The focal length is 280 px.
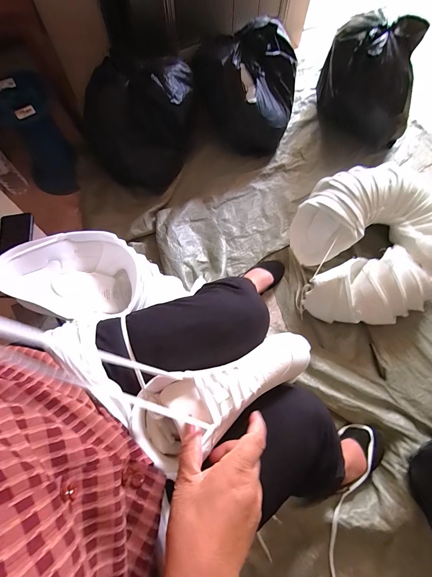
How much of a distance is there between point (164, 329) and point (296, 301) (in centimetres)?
59.8

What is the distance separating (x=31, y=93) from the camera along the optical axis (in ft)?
2.58

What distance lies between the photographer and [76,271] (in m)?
0.51

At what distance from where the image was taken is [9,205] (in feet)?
2.42

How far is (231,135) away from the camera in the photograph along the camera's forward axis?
1.04 m

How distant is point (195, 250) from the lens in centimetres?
92.2

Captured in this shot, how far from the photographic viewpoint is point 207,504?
0.24 meters

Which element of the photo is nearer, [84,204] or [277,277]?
[277,277]

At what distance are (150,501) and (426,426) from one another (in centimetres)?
80.2

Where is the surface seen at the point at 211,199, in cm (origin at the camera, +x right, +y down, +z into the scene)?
(-1.5, -32.1, 100.6)

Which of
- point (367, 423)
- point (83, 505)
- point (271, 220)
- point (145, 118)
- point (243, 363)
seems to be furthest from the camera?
point (271, 220)

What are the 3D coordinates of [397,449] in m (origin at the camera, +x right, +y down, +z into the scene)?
(0.459, 0.408, 0.708)

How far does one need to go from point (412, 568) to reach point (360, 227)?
856 mm

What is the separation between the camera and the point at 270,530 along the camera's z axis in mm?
685

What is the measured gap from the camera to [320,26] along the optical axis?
1.25m

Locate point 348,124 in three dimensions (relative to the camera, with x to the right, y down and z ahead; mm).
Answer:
(488, -607, 1033)

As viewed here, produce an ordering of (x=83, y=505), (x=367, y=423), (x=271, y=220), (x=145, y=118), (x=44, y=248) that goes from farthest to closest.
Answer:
1. (x=271, y=220)
2. (x=145, y=118)
3. (x=367, y=423)
4. (x=44, y=248)
5. (x=83, y=505)

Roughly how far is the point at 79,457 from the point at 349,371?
75.6 centimetres

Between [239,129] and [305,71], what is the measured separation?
1.865 ft

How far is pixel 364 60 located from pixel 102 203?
1.00 m

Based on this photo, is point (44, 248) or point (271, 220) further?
point (271, 220)

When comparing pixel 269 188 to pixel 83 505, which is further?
pixel 269 188

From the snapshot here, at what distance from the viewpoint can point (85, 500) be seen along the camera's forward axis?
0.23 meters
